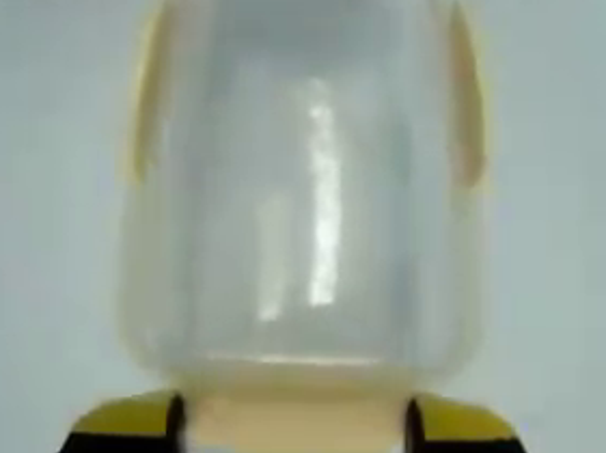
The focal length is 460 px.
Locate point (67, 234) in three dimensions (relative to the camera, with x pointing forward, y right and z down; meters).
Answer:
(0.210, -0.118, 0.005)

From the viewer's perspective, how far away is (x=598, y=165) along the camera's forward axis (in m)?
0.242

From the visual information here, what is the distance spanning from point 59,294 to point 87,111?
0.101m

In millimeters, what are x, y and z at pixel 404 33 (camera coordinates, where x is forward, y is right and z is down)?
(213, 52, -97)

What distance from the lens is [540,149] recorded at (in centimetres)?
24.1

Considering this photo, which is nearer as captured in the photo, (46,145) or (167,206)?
(167,206)

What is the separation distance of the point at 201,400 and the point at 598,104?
0.294m

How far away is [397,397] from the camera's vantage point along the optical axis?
0.384ft

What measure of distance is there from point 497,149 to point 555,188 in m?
0.042

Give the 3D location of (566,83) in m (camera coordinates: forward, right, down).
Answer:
(0.256, 0.175, -0.091)

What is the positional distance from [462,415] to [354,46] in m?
0.173

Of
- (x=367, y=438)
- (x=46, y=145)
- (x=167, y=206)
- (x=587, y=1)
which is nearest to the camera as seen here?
(x=367, y=438)

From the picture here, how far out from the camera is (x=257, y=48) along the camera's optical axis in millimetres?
206

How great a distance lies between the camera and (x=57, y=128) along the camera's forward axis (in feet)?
0.733

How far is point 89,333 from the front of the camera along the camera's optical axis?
0.198m

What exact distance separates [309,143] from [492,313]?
0.124 metres

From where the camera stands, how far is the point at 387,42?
211 millimetres

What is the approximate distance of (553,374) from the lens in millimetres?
208

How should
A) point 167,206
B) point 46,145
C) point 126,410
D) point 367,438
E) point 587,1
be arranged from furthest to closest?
point 587,1
point 46,145
point 167,206
point 367,438
point 126,410

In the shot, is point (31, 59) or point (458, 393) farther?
point (31, 59)

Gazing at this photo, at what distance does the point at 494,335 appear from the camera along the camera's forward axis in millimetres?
212

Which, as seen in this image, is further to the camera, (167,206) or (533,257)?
(533,257)
